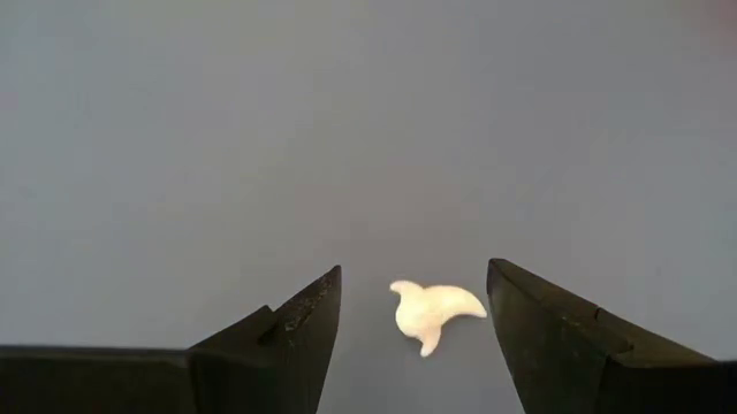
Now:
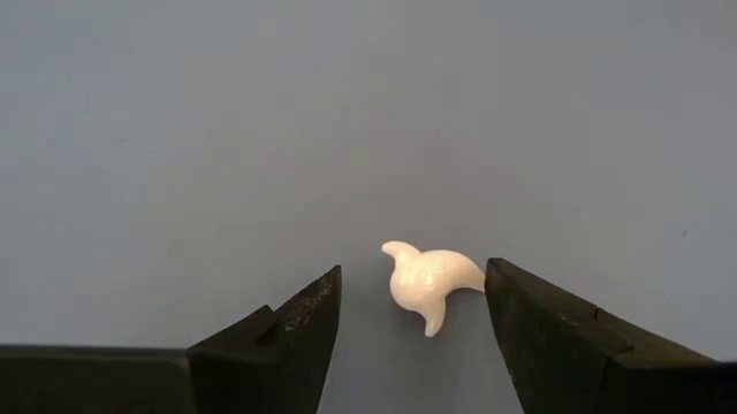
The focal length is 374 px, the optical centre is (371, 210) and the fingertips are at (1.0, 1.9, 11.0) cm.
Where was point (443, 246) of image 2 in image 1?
[443, 280]
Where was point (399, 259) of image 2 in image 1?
[404, 294]
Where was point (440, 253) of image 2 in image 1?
[441, 287]
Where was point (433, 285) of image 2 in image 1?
[433, 313]
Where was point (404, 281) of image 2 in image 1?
[408, 311]
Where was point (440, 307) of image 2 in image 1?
[437, 331]
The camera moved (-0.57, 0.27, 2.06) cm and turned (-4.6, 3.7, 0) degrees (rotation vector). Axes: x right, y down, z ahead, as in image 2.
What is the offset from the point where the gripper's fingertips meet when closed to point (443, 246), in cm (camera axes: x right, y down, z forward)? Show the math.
In image 1: (443, 280)
Lens distortion: small
Corrected for the turn = (443, 280) rotated by (4.6, -3.7, 0) degrees = (418, 249)
Shift in x = 418 - 443 = -25 px
Pixels from centre = 418 - 371 = 47 px
Depth = (focal length * move right - pixels from centre * move ahead) / shift = (374 * (-0.57) - 47 * 2.06) / (-25) = (-213.18 - 96.82) / (-25) = -310 / (-25) = 12.4 cm
Right of the camera = (x - centre x) * depth / focal length = (443 - 371) * 12.4 / 374 = 2.4 cm
Down from the camera = (y - centre y) * depth / focal length = (246 - 210) * 12.4 / 374 = 1.2 cm
From the fingertips = (right, down, depth) - fingertips = (2.4, 1.2, 12.4) - (1.0, 1.9, 11.0) = (1.4, -0.7, 1.4) cm
Between the fingers? no
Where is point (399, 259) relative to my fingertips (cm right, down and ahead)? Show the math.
In image 1: (404, 294)
Lens distortion: small
Corrected for the turn = (404, 294) rotated by (4.6, -3.7, 0) degrees = (379, 263)
Shift in x = 379 - 399 = -20 px
Pixels from centre = 379 - 371 = 8 px
Depth = (focal length * move right - pixels from centre * move ahead) / shift = (374 * (-0.57) - 8 * 2.06) / (-20) = (-213.18 - 16.48) / (-20) = -229.66 / (-20) = 11.5 cm
Right of the camera = (x - centre x) * depth / focal length = (399 - 371) * 11.5 / 374 = 0.9 cm
Down from the camera = (y - centre y) * depth / focal length = (259 - 210) * 11.5 / 374 = 1.5 cm
From the fingertips = (right, down, depth) - fingertips = (0.9, 1.5, 11.5) - (1.0, 1.9, 11.0) = (-0.1, -0.4, 0.5) cm
Between the fingers? maybe
